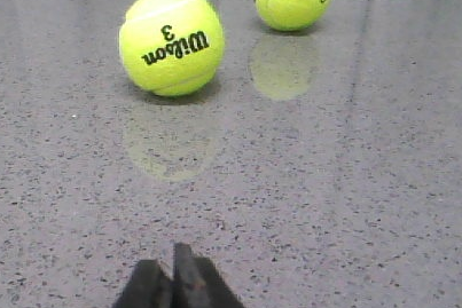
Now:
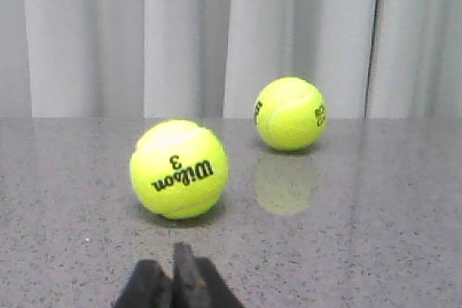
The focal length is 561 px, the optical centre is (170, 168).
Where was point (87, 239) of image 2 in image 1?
[74, 116]
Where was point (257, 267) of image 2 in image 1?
[253, 142]
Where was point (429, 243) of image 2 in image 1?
[432, 119]
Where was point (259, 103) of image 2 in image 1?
out of view
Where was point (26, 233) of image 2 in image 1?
[10, 109]
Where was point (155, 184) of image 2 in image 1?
[146, 57]
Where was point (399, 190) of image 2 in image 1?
[403, 69]
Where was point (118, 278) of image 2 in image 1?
[107, 152]
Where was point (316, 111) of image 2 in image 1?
out of view
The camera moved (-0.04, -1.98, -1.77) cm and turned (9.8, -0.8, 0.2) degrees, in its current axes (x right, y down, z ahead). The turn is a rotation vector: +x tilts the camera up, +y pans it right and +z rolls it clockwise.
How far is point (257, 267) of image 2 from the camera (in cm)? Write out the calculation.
Same point in image 1: (253, 142)
Lens distortion: small
Corrected for the turn = (253, 142) rotated by (-9.8, 0.8, -0.2) degrees = (262, 238)
Shift in y = 238 − 267 = -29 px
Pixels from centre = 238 − 168 = 70 px
Depth = (focal length × move down − pixels from centre × move ahead) / shift = (561 × (-1.98) − 70 × (-1.77)) / (-29) = (-1110.78 − (-123.9)) / (-29) = -986.88 / (-29) = 34.0 cm
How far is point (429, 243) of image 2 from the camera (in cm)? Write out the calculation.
Same point in image 1: (432, 119)
Lens distortion: small
Corrected for the turn = (432, 119) rotated by (-9.8, 0.8, -0.2) degrees = (441, 214)
Shift in y = 214 − 243 = -29 px
Pixels from centre = 214 − 168 = 46 px
Depth = (focal length × move down − pixels from centre × move ahead) / shift = (561 × (-1.98) − 46 × (-1.77)) / (-29) = (-1110.78 − (-81.42)) / (-29) = -1029.36 / (-29) = 35.5 cm
